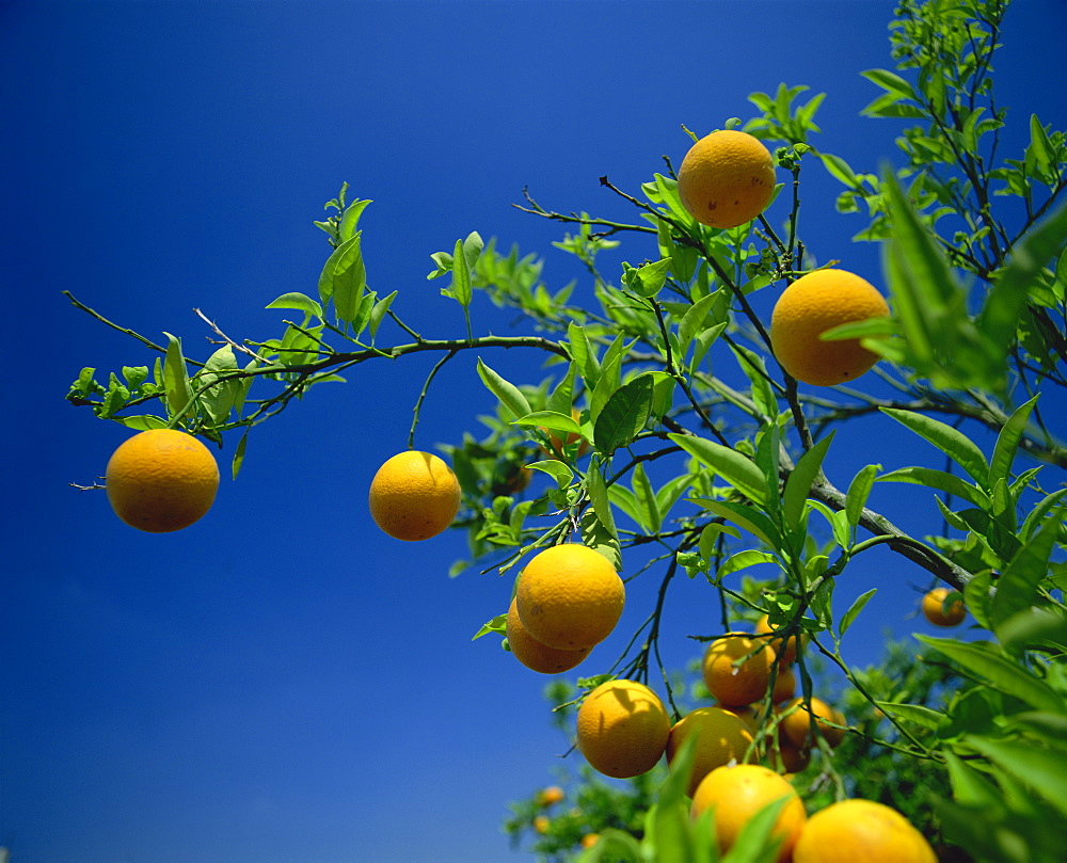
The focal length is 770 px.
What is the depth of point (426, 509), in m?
0.627
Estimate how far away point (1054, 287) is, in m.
0.654
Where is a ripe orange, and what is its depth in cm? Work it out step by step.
Pixel: (819, 317)
Opposite edges: (800, 380), (847, 272)
Span in the image = sqrt((847 - 800)^2 + (380 - 272)^2) = 118 px
Physical span: about 7.6 cm
Depth = focal length * physical span / span in the image = 770 * 7.6 / 118 = 49.6 cm
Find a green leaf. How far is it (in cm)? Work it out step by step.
Pixel: (939, 483)
Opposite edges: (882, 474), (991, 501)
Span in the image = sqrt((991 - 882)^2 + (501 - 474)^2) = 112 px
Physical span: about 7.6 cm
Depth = focal length * physical span / span in the image = 770 * 7.6 / 112 = 52.2 cm
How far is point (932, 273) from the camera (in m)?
0.312
